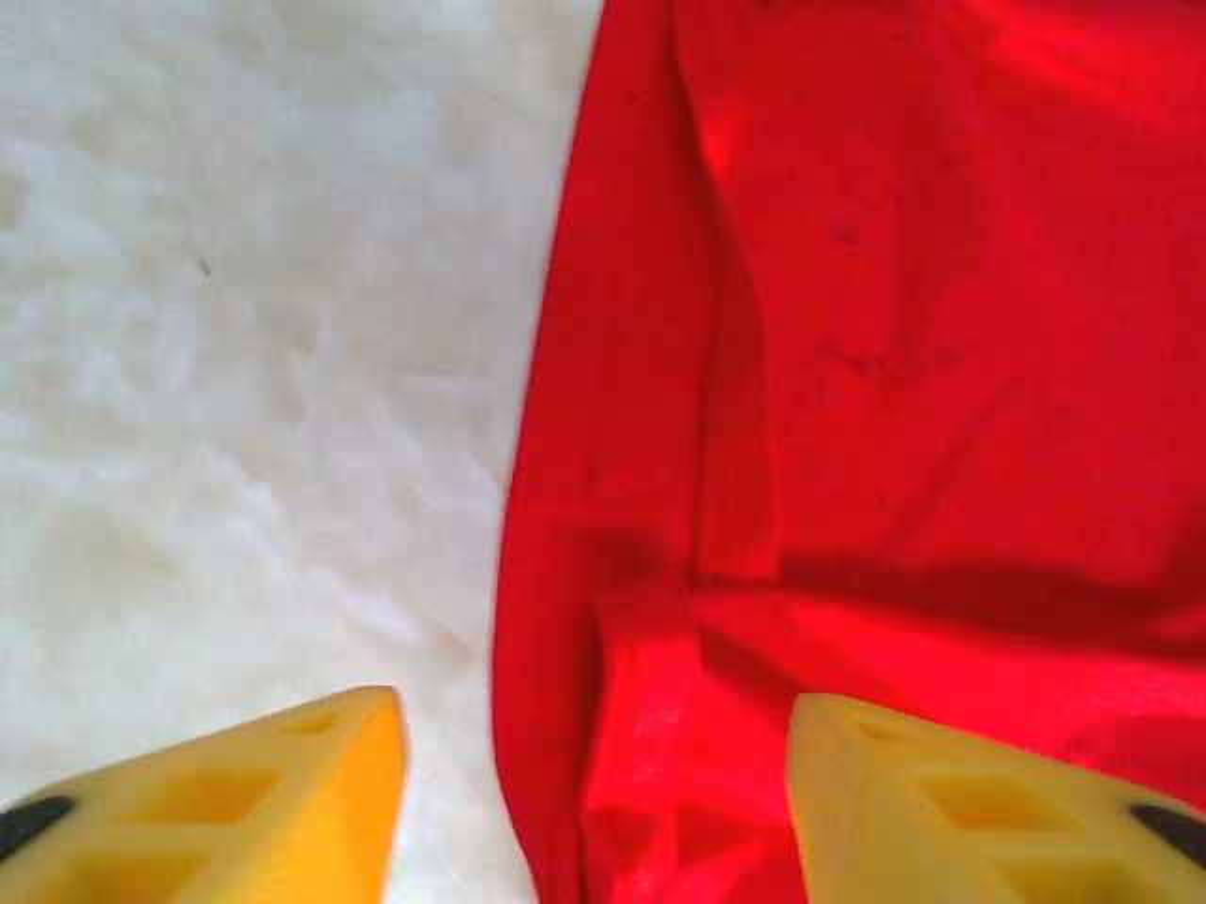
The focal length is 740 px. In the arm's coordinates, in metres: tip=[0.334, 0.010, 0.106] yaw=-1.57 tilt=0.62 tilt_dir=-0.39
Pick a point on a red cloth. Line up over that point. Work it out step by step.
Red cloth: pixel (863, 419)
Spot straight below the gripper: (497, 638)
Gap right in the picture ≈ 0.102 m
Gap up in the picture ≈ 0.058 m
Picture right, in the arm's axes = (cos(yaw), sin(yaw)) = (cos(-1.57), sin(-1.57)) = (0.001, -1.000)
Picture up, in the arm's axes = (-sin(yaw), cos(yaw)) = (1.000, 0.001)
Move = gap right × picture right + gap up × picture up = 0.102 × (0.001, -1.000) + 0.058 × (1.000, 0.001) = (0.058, -0.102) m
Target = tip + move = (0.334, 0.010) + (0.058, -0.102) = (0.392, -0.092) m
Distance to move = √(0.058² + (-0.102)²) = 0.117 m
Lined up before the move (within 0.02 m)? 0.117 ≥ 0.02, so no
